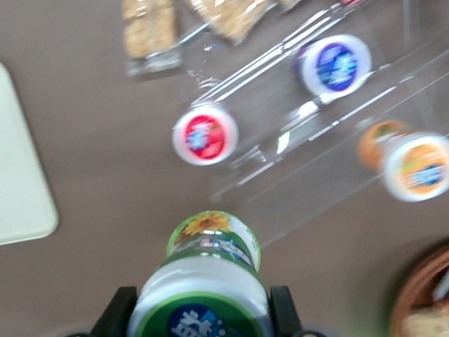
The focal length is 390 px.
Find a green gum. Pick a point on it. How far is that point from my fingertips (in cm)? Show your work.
Where the fingertips would meet: pixel (206, 301), depth ≈ 15.5 cm
Green gum: pixel (200, 328), depth ≈ 12.8 cm
Forward = object depth - fingertip depth = 12.8 - 15.5 = -2.7 cm
Right of the fingertips ≈ 0.0 cm
Down from the fingertips ≈ 0.0 cm
Distance = sqrt(forward^2 + right^2 + down^2) = sqrt((-2.7)^2 + 0.0^2 + 0.0^2) = 2.7 cm
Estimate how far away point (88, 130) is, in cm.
53.3
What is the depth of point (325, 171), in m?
0.549
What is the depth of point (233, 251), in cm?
15.7
